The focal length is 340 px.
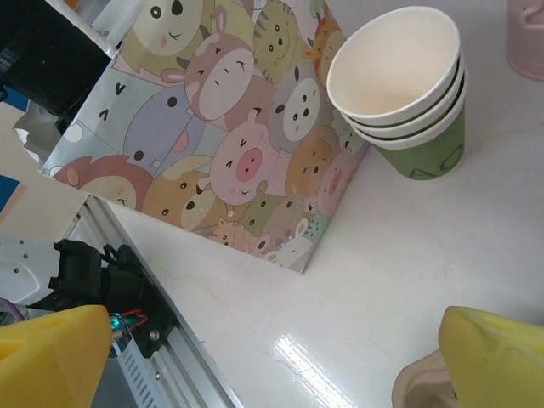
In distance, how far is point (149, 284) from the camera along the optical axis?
0.50m

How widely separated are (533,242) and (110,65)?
32.0cm

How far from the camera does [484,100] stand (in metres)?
0.32

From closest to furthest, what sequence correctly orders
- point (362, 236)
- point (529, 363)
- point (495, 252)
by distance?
point (529, 363)
point (495, 252)
point (362, 236)

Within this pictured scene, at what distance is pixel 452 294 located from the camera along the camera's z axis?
0.28 metres

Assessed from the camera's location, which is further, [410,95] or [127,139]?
[410,95]

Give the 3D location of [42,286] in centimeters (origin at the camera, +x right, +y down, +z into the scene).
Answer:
(-24.9, 8.9, 36.0)

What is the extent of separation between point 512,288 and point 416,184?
0.394 ft

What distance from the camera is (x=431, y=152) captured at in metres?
0.26

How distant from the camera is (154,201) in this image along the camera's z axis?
0.688 ft

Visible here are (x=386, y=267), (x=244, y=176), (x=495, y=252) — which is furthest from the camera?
(x=386, y=267)

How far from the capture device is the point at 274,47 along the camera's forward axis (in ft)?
0.73

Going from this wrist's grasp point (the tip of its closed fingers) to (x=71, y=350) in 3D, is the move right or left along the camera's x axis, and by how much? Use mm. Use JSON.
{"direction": "left", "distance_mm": 48}

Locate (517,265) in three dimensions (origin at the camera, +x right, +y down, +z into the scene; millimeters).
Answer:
(197, 49, 263)

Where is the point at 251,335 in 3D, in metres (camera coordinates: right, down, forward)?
(-0.022, 0.149, 0.379)

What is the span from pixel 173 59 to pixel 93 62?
1.98 inches

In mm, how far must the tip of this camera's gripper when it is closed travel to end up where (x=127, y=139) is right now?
136

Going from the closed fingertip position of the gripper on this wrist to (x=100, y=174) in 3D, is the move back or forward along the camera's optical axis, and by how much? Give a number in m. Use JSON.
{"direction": "forward", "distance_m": 0.087}

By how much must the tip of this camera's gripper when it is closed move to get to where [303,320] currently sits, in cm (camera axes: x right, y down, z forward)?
(3.3, 8.8, 25.6)

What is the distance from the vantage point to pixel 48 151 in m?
0.20

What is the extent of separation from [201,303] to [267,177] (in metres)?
0.25

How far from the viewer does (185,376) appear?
412 mm

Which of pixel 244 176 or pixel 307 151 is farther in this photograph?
pixel 307 151

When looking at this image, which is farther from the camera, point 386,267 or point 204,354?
point 204,354

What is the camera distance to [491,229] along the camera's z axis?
0.924 feet

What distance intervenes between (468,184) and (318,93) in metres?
0.16

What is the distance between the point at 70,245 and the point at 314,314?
1.004 feet
